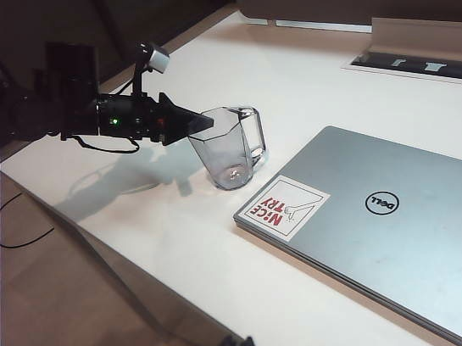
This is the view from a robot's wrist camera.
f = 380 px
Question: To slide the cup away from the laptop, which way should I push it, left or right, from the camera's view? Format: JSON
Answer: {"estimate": "left"}

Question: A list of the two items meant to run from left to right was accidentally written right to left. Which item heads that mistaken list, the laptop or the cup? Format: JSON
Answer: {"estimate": "the laptop"}

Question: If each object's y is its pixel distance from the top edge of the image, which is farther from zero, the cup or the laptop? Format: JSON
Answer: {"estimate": "the laptop"}

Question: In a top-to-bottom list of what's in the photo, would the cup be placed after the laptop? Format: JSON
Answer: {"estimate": "no"}

